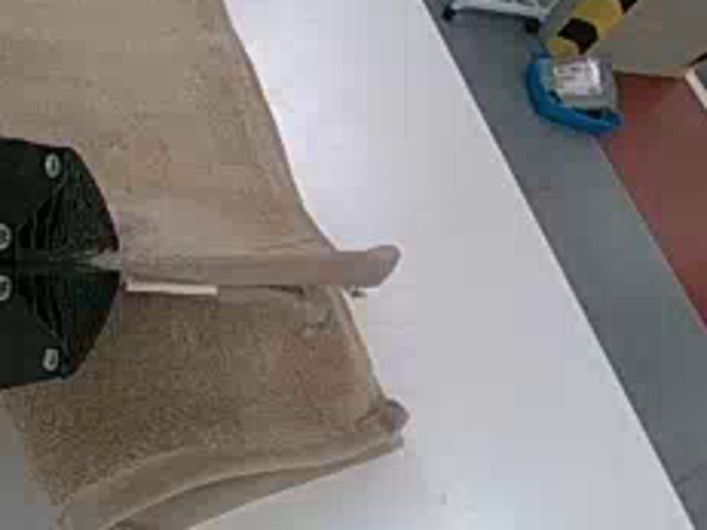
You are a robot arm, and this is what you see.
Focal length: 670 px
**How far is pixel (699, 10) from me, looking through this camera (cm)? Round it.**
Around 230 cm.

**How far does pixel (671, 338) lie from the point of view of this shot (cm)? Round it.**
Close to 183 cm.

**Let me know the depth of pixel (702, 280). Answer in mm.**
Estimated at 2062 mm.

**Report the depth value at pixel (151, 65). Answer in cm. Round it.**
Approximately 35 cm.

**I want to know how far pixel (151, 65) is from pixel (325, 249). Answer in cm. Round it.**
Somewhere around 14 cm.

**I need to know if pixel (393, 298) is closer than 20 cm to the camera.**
no

